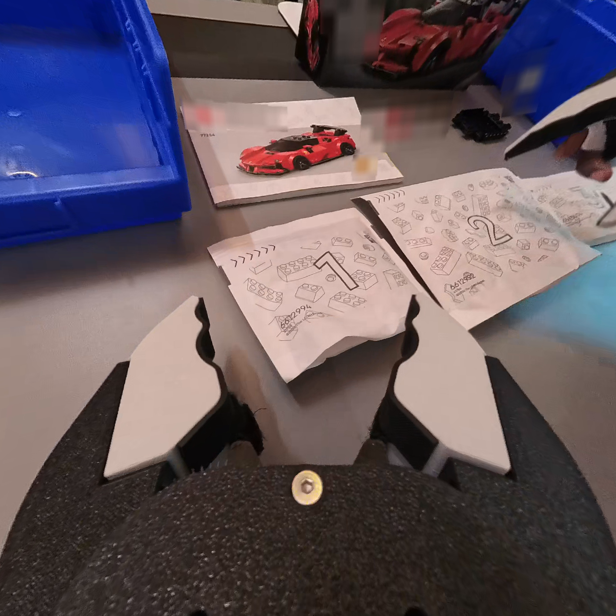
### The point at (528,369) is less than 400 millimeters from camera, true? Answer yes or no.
Yes

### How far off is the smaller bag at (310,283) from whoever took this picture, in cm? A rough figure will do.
18 centimeters

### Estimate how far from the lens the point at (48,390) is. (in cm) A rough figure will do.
14 centimeters

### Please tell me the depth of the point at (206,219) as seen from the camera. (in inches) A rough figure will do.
8 inches

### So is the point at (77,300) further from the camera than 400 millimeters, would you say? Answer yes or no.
No

